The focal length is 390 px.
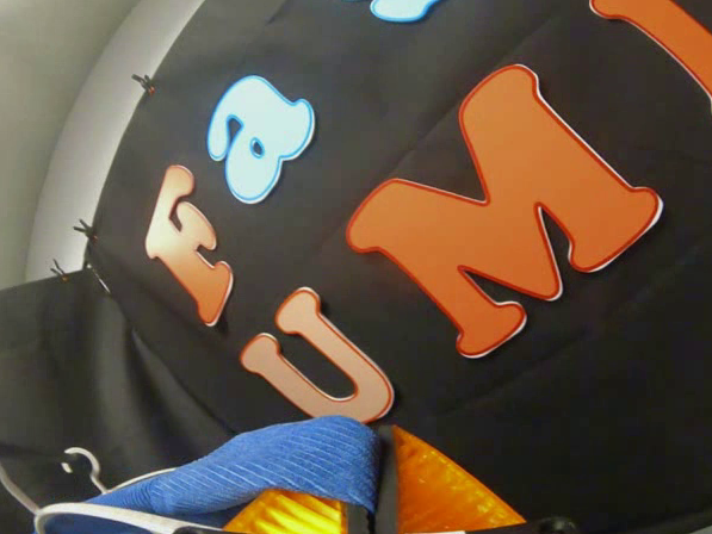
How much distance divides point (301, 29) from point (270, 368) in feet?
2.52

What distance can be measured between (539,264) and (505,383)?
246mm

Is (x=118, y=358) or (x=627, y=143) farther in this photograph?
(x=118, y=358)

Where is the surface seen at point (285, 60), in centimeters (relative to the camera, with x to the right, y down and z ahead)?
(-12.8, -41.7, 58.2)

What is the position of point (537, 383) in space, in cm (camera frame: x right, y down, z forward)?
(30.7, 22.5, 57.1)

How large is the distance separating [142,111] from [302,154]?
538 millimetres

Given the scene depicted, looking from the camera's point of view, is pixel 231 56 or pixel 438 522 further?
pixel 231 56

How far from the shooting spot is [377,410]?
2.321ft

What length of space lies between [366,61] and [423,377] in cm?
61.7

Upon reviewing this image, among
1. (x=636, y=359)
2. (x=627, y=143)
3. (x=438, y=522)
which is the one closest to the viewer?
(x=438, y=522)

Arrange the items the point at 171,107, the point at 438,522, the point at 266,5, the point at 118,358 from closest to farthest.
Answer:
1. the point at 438,522
2. the point at 266,5
3. the point at 171,107
4. the point at 118,358

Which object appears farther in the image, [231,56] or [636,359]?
[231,56]

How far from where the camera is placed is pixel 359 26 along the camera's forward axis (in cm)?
51.5

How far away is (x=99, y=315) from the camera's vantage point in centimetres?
97.4

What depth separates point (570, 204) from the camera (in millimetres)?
474

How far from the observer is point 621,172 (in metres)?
0.43

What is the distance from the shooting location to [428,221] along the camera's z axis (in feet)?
1.84

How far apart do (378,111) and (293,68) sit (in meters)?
0.19

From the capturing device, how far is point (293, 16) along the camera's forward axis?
1.814 ft

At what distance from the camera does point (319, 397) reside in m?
0.76

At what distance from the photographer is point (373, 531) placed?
0.252 ft

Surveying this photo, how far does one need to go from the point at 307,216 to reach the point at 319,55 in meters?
0.32

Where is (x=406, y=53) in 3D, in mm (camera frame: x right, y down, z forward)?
(76, -376, 504)
